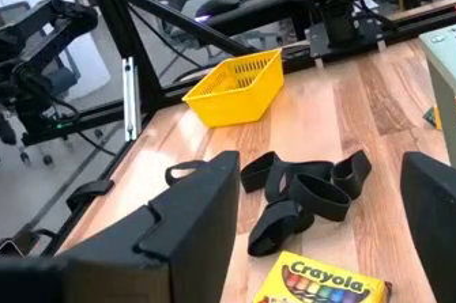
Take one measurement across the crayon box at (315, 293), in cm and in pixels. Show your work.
True size ≈ 8.1 cm
Edge pixels: (257, 293), (388, 293)
Size in pixels = 388 − 257 = 131 px
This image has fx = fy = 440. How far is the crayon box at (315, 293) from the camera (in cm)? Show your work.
Distance = focal length × true size / size in pixels = 440 × 8.1 / 131 = 27.2 cm
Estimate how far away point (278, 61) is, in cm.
70.5
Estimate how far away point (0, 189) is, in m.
3.065
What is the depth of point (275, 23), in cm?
123.9
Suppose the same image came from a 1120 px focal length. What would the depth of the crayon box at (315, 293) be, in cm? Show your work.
Distance = focal length × true size / size in pixels = 1120 × 8.1 / 131 = 69.3 cm
